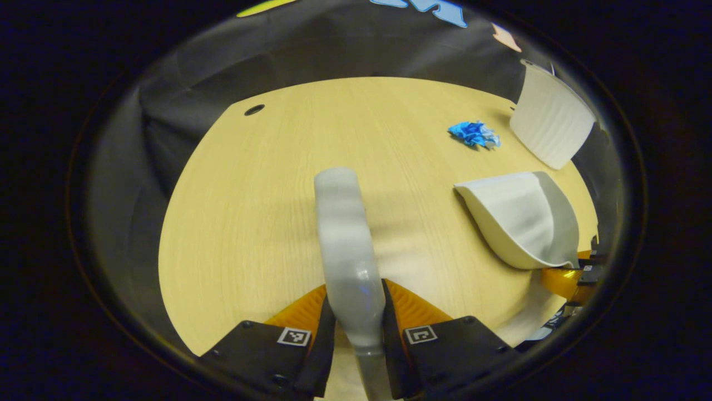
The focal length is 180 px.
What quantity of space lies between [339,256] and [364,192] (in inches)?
4.01

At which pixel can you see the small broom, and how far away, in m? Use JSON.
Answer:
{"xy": [345, 234], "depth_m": 0.124}

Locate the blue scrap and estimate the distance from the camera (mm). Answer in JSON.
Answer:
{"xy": [473, 133], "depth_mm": 218}

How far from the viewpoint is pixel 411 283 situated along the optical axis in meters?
0.142

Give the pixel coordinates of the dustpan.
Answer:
(523, 217)

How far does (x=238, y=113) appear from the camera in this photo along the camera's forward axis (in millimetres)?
366

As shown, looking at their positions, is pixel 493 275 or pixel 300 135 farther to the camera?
pixel 300 135

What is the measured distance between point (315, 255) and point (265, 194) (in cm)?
11.5

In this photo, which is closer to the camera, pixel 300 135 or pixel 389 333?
pixel 389 333

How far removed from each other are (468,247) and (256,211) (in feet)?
0.818

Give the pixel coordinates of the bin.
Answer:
[550,120]

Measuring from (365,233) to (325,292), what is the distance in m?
0.063

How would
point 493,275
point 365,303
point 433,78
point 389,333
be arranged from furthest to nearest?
point 433,78 → point 493,275 → point 365,303 → point 389,333

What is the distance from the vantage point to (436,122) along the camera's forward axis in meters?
0.281

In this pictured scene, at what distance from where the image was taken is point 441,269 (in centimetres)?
14.6

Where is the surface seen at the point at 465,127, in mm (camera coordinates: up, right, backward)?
(143, 186, -231)

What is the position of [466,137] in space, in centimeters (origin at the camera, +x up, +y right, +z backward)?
(12.0, 18.1, -23.0)

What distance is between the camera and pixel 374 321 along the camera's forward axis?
9.3 cm

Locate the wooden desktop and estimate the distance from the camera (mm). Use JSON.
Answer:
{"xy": [250, 223], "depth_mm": 183}

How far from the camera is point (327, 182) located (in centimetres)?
14.6

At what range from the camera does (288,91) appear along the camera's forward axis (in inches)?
16.09

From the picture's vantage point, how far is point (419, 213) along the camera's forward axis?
18.2cm
